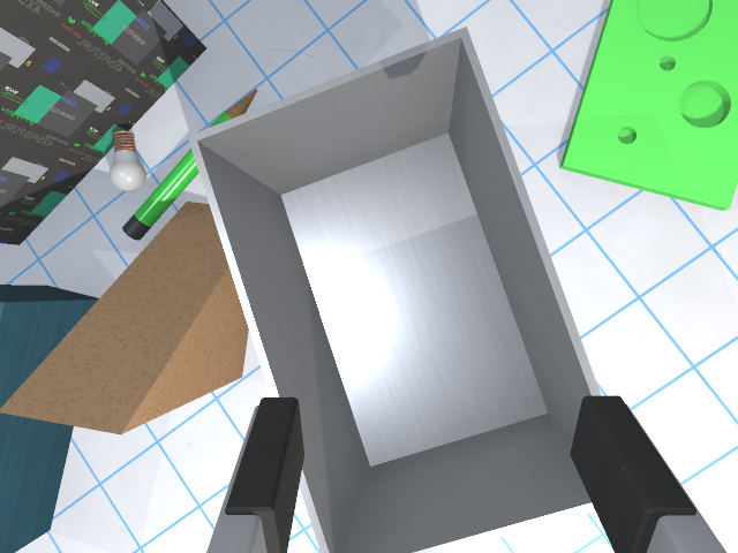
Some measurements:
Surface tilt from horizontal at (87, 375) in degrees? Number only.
49

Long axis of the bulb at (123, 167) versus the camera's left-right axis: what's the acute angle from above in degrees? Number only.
82

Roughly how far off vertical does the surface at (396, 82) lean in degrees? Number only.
0

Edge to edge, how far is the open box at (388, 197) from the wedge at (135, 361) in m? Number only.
0.01

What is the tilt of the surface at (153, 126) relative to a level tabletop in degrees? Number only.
0

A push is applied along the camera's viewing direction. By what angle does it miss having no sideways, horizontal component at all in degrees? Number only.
7

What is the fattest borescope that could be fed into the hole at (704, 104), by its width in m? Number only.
0.03

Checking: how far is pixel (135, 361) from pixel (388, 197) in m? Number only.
0.18

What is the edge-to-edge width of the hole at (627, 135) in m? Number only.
0.01

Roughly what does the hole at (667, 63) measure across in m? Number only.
0.01

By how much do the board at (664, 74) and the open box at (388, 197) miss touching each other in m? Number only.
0.06

